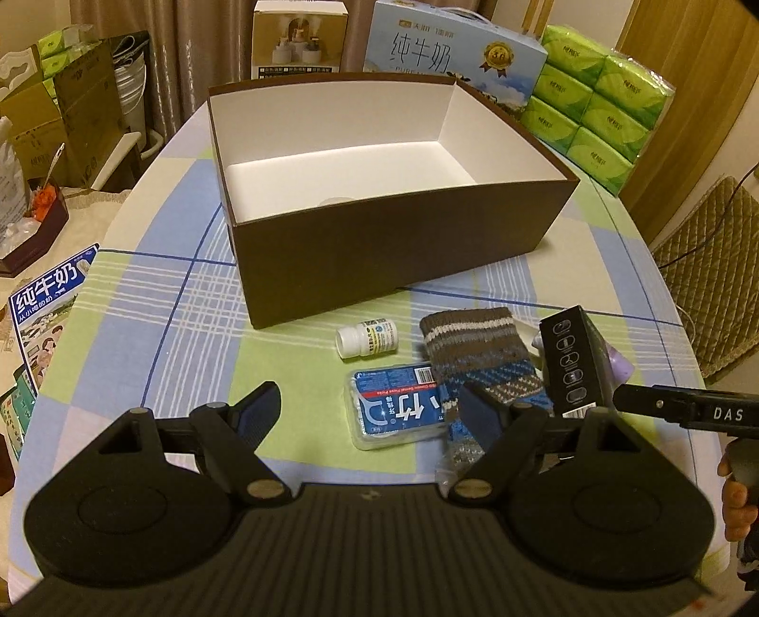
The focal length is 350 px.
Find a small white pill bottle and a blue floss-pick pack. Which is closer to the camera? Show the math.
Small white pill bottle: pixel (366, 336), depth ≈ 27.6 cm
Blue floss-pick pack: pixel (395, 410), depth ≈ 23.7 cm
Compare the depths: 23.7 < 27.6
Closer to the camera: blue floss-pick pack
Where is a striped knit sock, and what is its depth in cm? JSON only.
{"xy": [478, 361], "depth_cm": 24.6}
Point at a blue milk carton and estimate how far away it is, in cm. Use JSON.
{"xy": [451, 56], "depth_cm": 43.3}
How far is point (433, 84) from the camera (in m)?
0.418
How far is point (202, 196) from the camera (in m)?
0.369
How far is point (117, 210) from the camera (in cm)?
67.9
